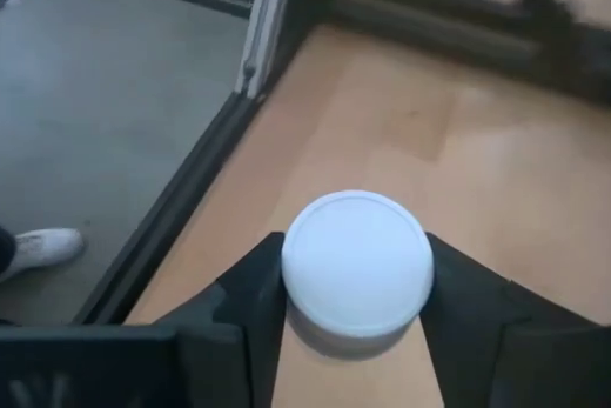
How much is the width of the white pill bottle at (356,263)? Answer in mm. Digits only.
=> 33
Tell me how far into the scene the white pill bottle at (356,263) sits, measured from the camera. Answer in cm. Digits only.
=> 8.2
